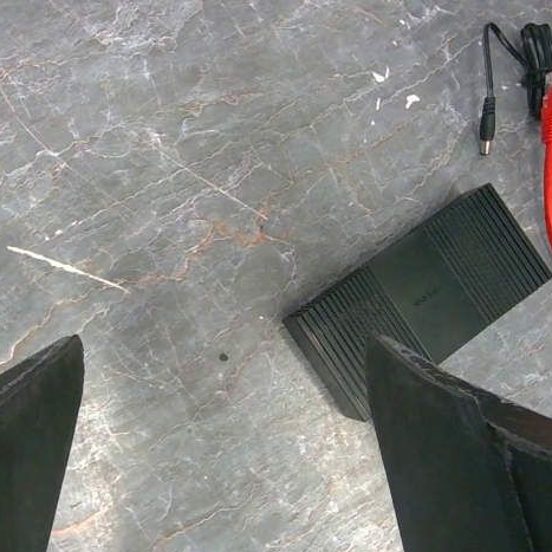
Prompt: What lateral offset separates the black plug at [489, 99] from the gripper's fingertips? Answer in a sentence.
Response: Seen from the wrist camera, the black plug at [489, 99] is offset from the fingertips by 15.5 cm right.

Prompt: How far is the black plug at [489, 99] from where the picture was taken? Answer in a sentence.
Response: Measured from the camera, the black plug at [489, 99] is 30.0 cm away.

